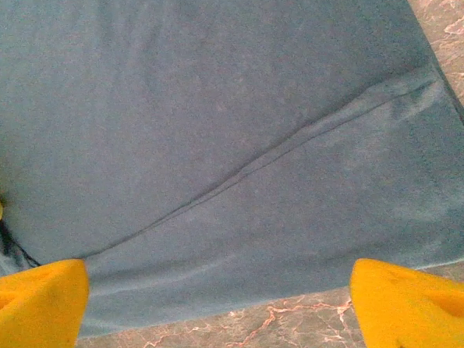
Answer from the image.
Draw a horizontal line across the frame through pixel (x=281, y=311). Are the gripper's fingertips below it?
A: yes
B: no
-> B
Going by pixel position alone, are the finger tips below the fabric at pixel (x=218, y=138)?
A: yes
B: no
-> A
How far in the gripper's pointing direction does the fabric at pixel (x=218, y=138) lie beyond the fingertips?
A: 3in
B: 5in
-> B
